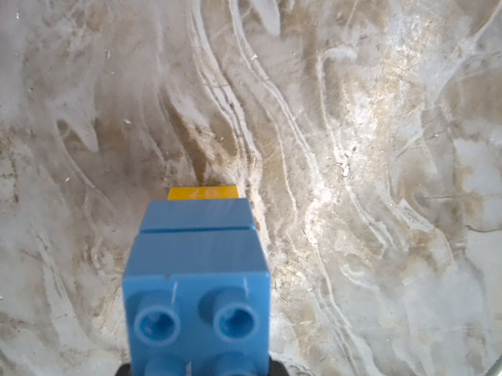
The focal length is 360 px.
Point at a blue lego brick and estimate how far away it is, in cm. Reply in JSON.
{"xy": [196, 277], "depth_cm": 7.6}
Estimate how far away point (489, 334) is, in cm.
19.5
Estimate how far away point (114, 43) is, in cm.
15.5
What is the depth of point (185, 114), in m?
0.16
